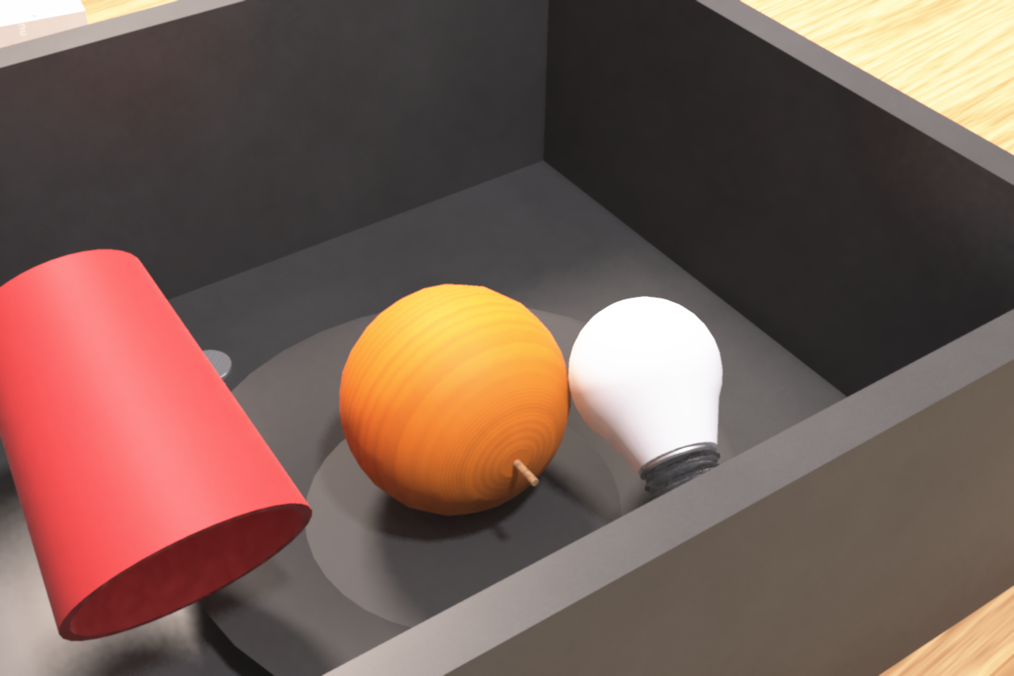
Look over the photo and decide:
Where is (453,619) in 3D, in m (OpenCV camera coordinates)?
(-0.011, 0.058, 0.279)

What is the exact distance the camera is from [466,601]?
282 mm

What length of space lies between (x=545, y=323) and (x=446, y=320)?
10.3 centimetres

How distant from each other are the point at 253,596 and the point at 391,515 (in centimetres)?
5.8

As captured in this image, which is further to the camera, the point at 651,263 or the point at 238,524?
the point at 651,263

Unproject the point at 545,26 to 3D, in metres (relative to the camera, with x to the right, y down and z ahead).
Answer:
(0.016, -0.134, 0.581)

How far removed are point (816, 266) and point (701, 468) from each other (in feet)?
0.384

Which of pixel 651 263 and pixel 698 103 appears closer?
pixel 698 103

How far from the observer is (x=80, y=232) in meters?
0.503

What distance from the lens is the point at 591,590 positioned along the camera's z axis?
285mm

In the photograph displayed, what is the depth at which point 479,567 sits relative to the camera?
1.427 feet

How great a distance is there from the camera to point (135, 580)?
401 mm

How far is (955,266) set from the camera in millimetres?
435

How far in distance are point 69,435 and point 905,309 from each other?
0.274 meters

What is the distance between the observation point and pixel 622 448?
42.1 cm

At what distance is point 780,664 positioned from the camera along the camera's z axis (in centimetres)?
36.4

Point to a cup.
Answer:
[129,450]

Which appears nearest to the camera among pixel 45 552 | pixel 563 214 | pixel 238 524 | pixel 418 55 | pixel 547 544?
pixel 45 552
